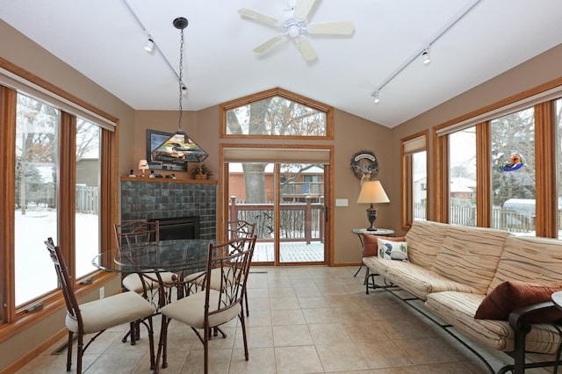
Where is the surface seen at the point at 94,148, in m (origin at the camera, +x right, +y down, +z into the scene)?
(-2.28, -0.47, 3.26)

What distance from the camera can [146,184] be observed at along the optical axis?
382 centimetres

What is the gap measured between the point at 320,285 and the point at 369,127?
9.44ft

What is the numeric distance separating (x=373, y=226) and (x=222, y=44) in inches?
140

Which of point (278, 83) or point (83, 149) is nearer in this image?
point (83, 149)

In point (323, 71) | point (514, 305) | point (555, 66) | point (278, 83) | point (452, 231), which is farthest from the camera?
point (278, 83)

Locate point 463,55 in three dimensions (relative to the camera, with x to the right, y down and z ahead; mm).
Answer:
(1797, -1295, 2637)

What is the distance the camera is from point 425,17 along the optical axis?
234 centimetres

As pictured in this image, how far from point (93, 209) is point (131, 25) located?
84.4 inches

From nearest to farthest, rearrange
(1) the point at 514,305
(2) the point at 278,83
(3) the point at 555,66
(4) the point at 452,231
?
(1) the point at 514,305 → (3) the point at 555,66 → (4) the point at 452,231 → (2) the point at 278,83

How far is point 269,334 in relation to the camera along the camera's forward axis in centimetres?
252

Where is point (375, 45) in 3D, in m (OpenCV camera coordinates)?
(1.00, -1.50, 2.84)

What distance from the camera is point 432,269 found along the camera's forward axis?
9.63 ft

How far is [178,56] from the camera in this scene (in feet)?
9.98

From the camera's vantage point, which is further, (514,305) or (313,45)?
(313,45)

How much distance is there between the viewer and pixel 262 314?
292 cm

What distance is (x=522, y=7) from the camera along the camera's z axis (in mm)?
2006

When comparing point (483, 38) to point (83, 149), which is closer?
point (483, 38)

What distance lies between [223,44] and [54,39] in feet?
4.89

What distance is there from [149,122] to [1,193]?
2469mm

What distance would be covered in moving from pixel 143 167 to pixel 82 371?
2536 mm

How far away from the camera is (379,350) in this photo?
2.25m

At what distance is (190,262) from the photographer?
207cm
